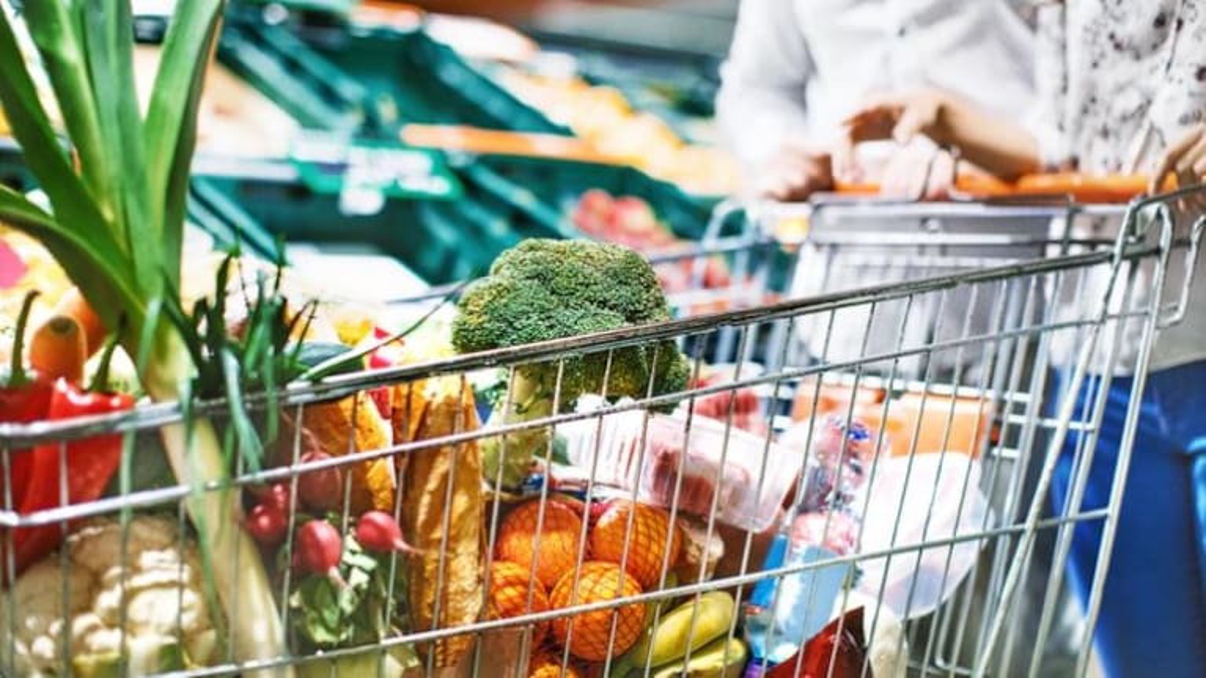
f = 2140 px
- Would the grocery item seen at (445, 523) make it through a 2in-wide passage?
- no
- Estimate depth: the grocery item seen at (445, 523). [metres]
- It's roughly 1.62m from the lens.
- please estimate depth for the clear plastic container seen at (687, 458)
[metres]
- Approximately 1.81m.
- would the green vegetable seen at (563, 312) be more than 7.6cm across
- yes
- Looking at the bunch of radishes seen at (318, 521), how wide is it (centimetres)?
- Something like 12cm.
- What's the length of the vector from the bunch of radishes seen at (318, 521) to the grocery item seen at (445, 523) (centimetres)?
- Roughly 10cm in a straight line.
